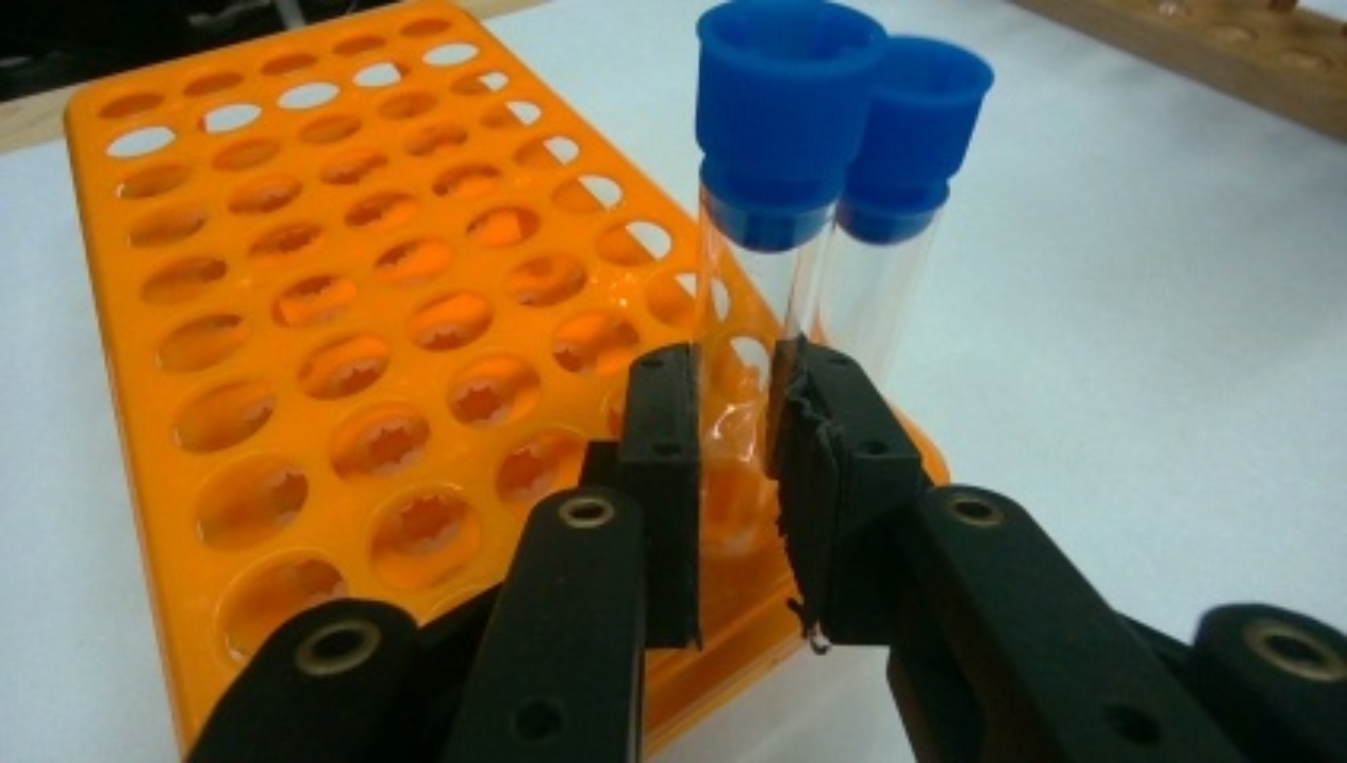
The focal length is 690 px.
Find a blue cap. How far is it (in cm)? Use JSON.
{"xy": [932, 87], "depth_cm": 7.0}
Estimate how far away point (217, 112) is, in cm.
20.1
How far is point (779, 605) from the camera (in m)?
0.094
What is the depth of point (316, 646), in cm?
6.0
